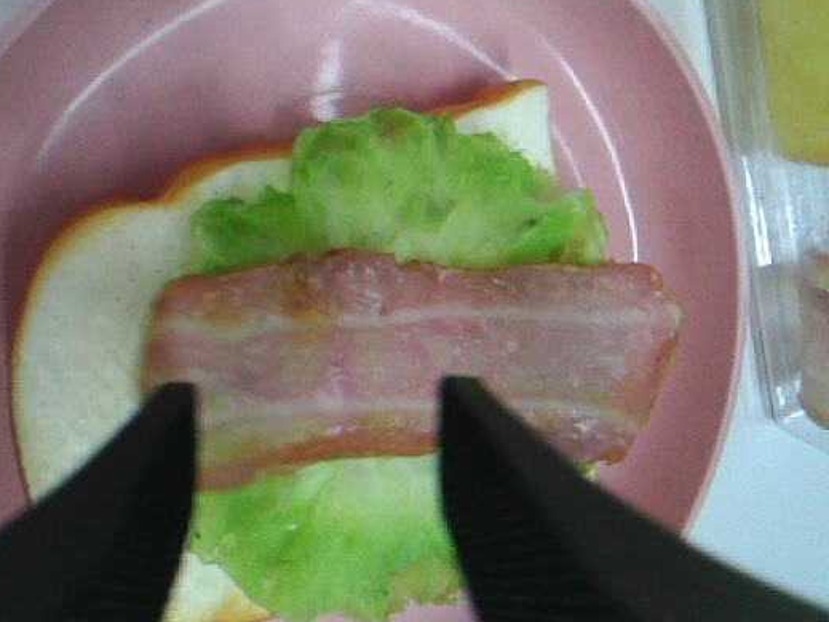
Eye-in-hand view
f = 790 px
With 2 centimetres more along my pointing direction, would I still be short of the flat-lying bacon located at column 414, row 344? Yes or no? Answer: Yes.
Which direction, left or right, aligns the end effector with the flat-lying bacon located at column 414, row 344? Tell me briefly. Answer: Looks like right.
